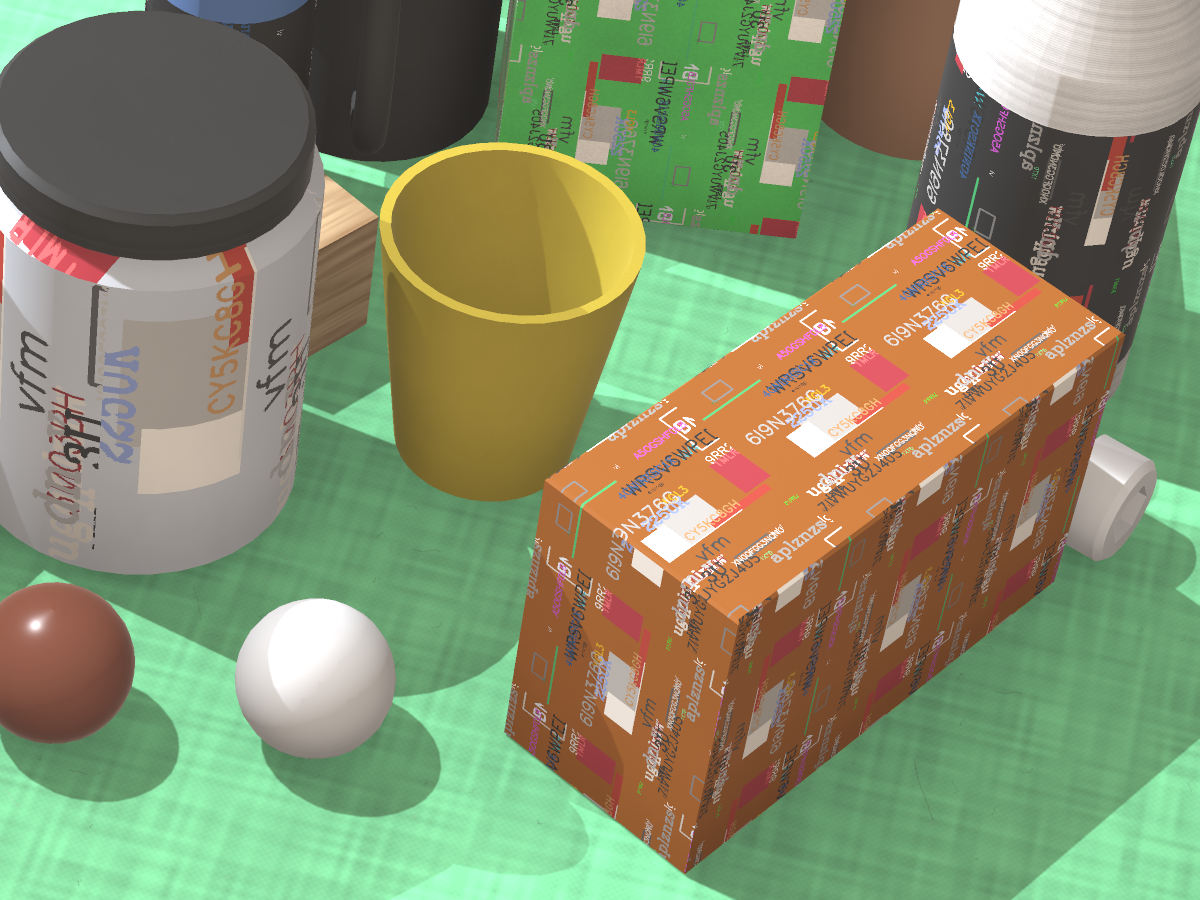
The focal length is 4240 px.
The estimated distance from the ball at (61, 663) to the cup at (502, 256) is 18.4 cm.
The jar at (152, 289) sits 101.9 cm from the camera.
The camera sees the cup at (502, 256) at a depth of 113.7 cm.
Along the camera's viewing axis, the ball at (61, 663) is 102.6 cm out.
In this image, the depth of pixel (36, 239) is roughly 102.2 cm.
